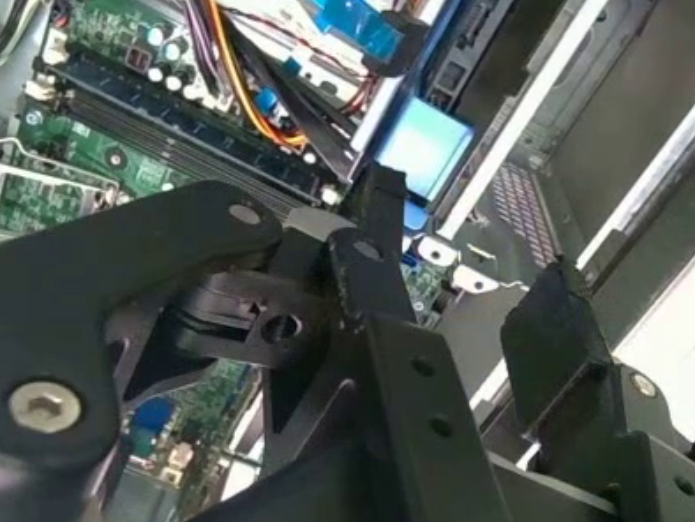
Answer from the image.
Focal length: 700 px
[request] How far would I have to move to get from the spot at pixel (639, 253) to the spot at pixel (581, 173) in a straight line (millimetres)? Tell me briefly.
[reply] About 115 millimeters, straight-line.
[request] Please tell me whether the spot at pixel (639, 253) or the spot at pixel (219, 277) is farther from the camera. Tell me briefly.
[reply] The spot at pixel (639, 253) is deeper.
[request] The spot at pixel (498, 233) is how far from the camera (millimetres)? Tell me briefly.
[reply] Roughly 259 millimeters.
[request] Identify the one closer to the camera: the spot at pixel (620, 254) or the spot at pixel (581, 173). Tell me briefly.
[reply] The spot at pixel (620, 254) is in front.
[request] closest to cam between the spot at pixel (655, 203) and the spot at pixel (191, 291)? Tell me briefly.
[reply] The spot at pixel (191, 291), by the look of it.
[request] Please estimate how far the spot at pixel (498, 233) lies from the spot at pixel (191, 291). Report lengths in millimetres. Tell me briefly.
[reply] Around 178 millimeters.
